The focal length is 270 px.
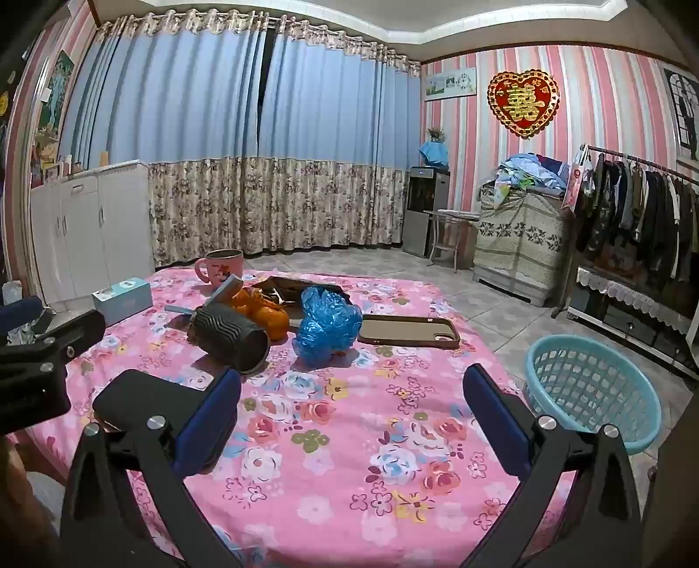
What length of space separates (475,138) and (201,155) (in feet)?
8.934

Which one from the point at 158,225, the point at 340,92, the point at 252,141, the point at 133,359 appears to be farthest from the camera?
the point at 340,92

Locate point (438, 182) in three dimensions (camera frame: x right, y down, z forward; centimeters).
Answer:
(96.3, -113.9, 269.4)

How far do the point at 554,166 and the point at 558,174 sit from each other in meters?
0.103

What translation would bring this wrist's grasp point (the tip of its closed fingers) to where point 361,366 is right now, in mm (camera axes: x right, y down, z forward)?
(12, 57, 179)

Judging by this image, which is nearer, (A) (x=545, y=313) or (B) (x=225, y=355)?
(B) (x=225, y=355)

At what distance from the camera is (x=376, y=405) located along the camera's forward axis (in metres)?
0.240

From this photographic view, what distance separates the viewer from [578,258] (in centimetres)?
156.3

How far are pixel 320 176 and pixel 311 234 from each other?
0.612 m

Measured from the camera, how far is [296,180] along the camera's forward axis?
2451 millimetres

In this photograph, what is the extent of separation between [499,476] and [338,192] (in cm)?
282.4

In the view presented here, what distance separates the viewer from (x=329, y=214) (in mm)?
2770

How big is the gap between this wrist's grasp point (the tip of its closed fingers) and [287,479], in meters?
0.121

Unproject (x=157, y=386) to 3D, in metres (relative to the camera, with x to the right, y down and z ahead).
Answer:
(-0.190, 0.098, 0.200)

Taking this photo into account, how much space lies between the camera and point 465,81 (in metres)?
2.213

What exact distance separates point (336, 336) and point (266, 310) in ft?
0.346

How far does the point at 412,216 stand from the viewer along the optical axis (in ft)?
9.782

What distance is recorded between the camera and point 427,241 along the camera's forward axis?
2882 millimetres

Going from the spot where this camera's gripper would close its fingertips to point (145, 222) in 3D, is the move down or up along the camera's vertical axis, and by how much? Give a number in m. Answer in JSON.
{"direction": "up", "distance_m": 0.488}

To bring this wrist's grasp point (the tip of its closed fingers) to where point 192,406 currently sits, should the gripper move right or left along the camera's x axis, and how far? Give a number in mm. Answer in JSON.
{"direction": "left", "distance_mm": 51}

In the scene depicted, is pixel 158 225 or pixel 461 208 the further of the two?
pixel 461 208

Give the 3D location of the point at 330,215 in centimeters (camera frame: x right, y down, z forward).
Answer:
(-21.6, -75.2, 278.0)

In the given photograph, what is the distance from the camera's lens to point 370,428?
8.44 inches

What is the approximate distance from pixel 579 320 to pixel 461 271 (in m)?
1.273

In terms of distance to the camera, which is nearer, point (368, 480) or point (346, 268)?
point (368, 480)

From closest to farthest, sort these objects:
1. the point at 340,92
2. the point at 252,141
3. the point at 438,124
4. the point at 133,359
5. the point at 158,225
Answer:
the point at 133,359 → the point at 158,225 → the point at 252,141 → the point at 340,92 → the point at 438,124

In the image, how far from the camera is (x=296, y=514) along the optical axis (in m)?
0.131
